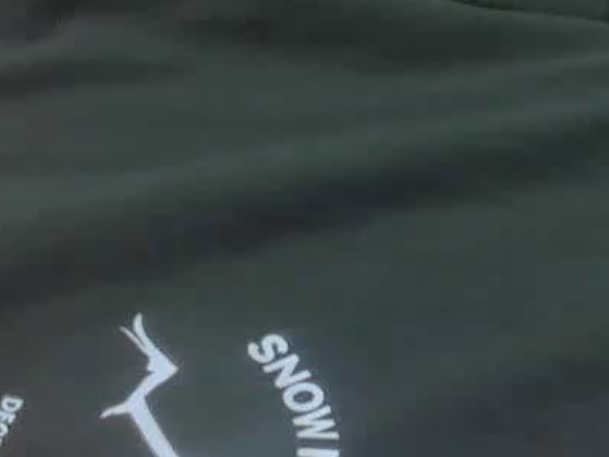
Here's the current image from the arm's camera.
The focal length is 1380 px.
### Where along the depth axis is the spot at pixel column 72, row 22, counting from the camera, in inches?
15.9 in or so.

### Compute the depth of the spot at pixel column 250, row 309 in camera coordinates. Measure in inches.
The spot at pixel column 250, row 309 sits about 12.9 in away.

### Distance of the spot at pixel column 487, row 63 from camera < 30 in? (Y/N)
Y

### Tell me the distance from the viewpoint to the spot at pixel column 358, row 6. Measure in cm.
It's 41.3 cm away.

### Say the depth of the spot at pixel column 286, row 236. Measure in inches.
Looks like 13.7 in.

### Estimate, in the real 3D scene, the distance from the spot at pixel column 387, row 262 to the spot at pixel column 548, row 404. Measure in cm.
Looks like 5.7 cm.

